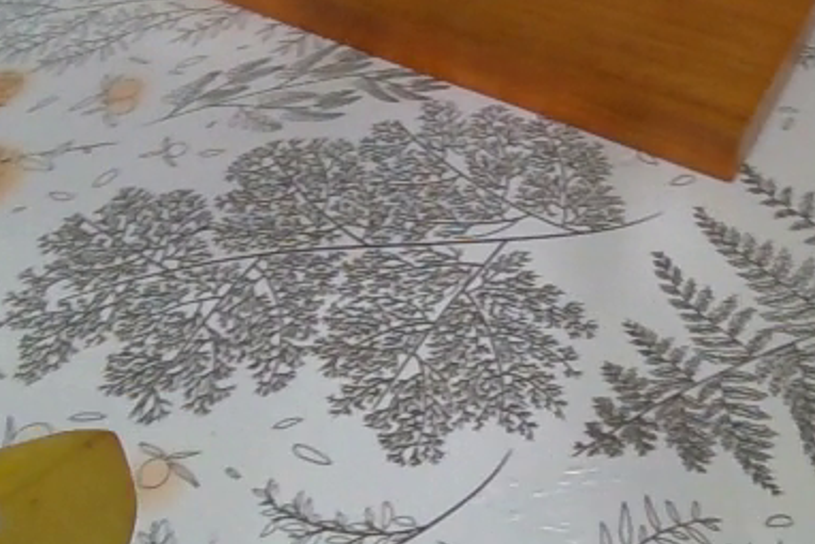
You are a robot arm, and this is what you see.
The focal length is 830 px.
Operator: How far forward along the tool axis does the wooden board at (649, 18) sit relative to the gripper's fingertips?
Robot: 165 millimeters
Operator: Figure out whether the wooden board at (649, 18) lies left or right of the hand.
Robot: Right
